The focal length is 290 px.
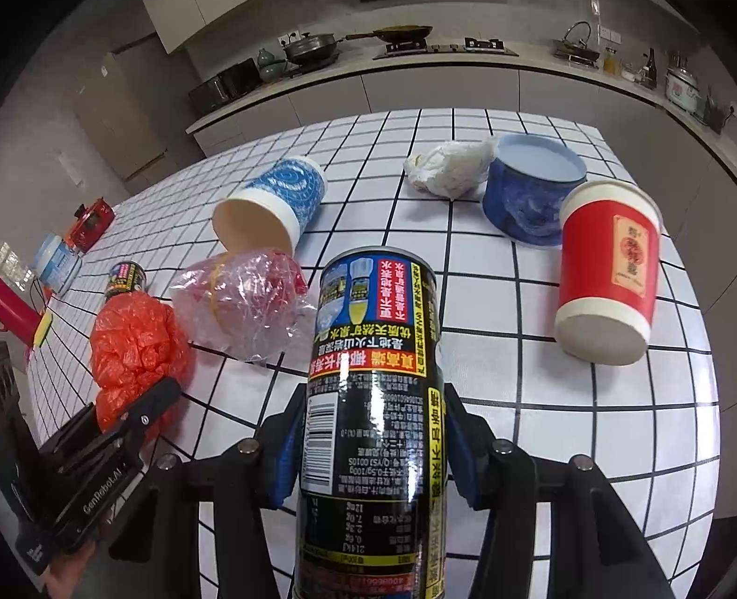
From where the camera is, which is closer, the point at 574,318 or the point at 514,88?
the point at 574,318

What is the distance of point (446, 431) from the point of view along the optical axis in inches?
3.55

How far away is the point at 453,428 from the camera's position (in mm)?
88

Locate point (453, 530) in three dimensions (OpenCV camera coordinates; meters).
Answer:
(0.038, 0.102, 0.094)

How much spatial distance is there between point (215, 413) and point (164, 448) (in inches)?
2.31

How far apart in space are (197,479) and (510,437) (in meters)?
0.130

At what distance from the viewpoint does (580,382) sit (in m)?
0.116

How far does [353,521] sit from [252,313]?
0.110m

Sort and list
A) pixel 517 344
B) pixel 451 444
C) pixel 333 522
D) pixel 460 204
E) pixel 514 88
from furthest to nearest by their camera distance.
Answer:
pixel 514 88 → pixel 460 204 → pixel 517 344 → pixel 451 444 → pixel 333 522

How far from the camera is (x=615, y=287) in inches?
3.44

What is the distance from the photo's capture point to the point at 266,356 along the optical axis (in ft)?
0.536

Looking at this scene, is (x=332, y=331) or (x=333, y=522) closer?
(x=333, y=522)

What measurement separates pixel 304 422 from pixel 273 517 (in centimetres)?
7.9

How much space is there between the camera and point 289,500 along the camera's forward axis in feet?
0.388

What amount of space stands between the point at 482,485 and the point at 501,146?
0.634 ft

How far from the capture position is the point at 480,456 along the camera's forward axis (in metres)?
0.071

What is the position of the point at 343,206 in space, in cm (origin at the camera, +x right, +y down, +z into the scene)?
(-2.2, -8.1, 24.1)

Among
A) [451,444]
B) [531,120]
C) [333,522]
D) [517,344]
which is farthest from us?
[531,120]

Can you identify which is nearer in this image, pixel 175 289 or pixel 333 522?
pixel 333 522

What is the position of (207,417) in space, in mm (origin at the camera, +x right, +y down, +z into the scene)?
(-106, 76, 156)

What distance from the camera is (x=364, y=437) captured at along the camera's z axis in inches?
2.99

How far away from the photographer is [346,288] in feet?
0.349
